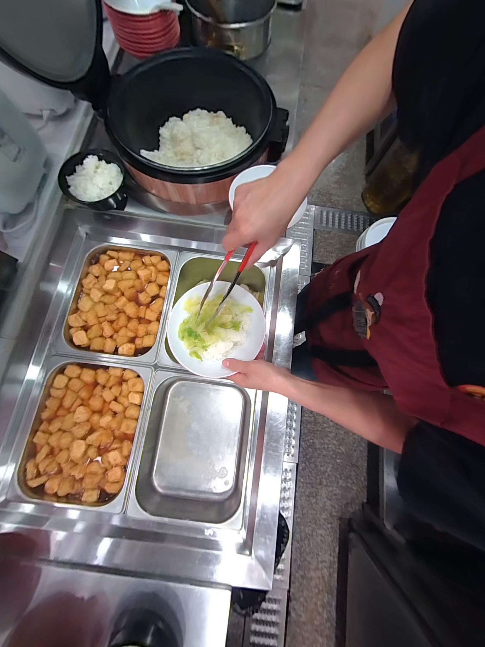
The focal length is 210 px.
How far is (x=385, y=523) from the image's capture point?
101.0 centimetres

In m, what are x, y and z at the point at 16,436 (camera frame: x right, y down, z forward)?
(-0.524, 0.262, 0.481)

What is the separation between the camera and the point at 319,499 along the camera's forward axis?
3.715 ft

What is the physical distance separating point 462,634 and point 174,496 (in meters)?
1.031

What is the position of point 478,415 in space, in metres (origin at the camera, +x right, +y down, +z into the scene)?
(0.169, 0.066, 0.149)

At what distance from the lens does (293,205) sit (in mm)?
278

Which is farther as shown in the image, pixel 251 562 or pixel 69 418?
pixel 69 418

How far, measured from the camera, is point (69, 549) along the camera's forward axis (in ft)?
1.392

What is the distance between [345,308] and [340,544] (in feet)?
4.815

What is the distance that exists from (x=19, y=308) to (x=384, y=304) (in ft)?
2.508

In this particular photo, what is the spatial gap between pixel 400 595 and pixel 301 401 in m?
0.996

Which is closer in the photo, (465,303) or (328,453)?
(465,303)

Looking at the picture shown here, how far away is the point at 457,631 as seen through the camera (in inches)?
25.82

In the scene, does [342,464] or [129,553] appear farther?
[342,464]

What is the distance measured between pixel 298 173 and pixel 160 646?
32.20 inches

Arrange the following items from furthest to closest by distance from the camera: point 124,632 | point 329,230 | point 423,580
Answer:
point 329,230 > point 423,580 > point 124,632

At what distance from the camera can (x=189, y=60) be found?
615mm

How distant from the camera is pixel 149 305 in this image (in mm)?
569

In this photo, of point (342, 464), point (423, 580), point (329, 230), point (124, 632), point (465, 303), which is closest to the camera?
point (465, 303)

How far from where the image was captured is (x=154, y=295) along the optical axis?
575 millimetres

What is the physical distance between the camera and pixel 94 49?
533mm

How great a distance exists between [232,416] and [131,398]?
10.30 inches

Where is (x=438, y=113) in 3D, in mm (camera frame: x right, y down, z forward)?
(173, -185, 183)
